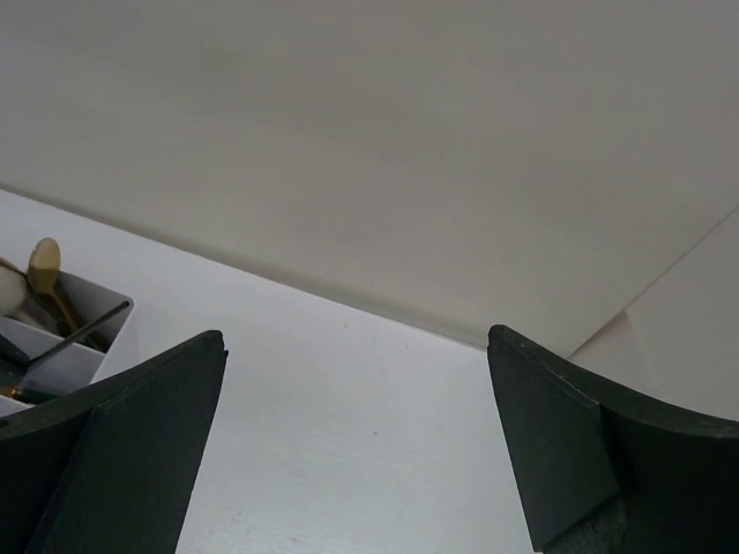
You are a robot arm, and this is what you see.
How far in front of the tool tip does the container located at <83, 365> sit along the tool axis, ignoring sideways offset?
11.2 cm

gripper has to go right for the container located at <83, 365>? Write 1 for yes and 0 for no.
0

